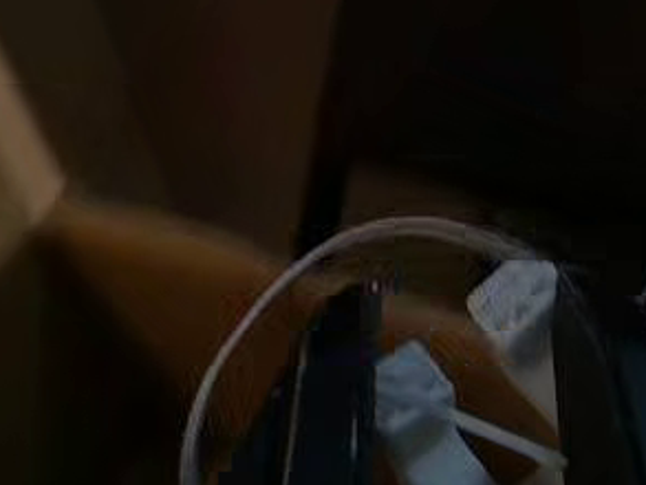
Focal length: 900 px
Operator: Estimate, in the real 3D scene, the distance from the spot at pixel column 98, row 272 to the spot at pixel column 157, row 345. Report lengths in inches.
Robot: approx. 1.7 inches
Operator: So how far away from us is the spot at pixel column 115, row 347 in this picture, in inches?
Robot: approx. 16.6 inches
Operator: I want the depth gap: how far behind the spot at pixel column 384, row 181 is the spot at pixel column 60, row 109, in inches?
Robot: approx. 20.9 inches
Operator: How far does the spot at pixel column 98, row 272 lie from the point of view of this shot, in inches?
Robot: approx. 15.3 inches
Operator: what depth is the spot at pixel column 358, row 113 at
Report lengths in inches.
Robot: approx. 15.0 inches
